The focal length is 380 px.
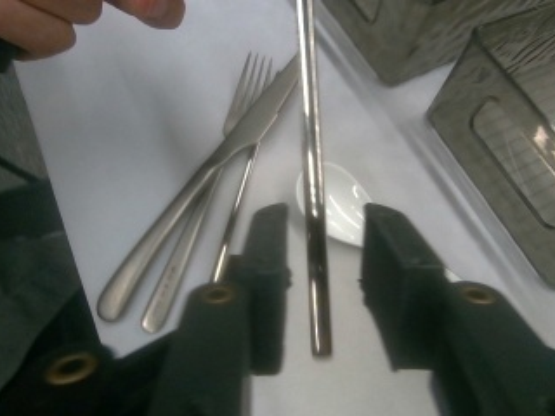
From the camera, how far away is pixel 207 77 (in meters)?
0.280

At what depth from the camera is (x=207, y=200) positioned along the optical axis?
0.788 feet

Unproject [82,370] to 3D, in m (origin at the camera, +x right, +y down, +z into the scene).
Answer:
(-0.031, 0.026, 0.061)

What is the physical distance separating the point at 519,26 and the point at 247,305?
25.6cm

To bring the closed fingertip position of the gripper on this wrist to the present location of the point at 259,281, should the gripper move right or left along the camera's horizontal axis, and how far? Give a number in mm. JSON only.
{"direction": "left", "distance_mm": 17}

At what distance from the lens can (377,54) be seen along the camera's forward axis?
0.278 m

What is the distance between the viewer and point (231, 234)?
23.6 cm

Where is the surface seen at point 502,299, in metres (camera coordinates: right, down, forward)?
(0.041, 0.017, 0.067)

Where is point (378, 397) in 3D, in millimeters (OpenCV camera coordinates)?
(56, 104, 203)

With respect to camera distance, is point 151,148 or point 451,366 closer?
point 451,366

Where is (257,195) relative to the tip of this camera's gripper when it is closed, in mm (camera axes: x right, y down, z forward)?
(-26, -15, 135)

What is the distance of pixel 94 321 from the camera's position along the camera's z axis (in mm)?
215

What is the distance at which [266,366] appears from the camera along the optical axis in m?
0.080

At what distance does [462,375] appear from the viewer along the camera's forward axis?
57 millimetres

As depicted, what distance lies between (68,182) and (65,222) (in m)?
0.027

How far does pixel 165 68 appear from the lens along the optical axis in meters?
0.282

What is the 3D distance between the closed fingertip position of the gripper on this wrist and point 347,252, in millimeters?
128

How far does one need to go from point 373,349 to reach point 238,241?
101 millimetres

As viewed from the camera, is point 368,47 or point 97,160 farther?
point 368,47

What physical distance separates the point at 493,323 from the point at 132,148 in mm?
243

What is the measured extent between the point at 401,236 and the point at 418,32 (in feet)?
0.668

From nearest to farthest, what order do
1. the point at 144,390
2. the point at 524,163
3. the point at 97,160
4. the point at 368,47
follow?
the point at 144,390
the point at 524,163
the point at 97,160
the point at 368,47

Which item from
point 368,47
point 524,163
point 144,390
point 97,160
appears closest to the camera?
point 144,390

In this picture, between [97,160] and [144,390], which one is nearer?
[144,390]

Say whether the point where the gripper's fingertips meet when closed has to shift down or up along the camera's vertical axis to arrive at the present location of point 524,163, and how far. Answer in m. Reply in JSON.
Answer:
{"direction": "up", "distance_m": 0.032}

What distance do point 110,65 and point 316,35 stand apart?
6.27 inches

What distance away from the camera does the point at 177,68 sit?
28.2 centimetres
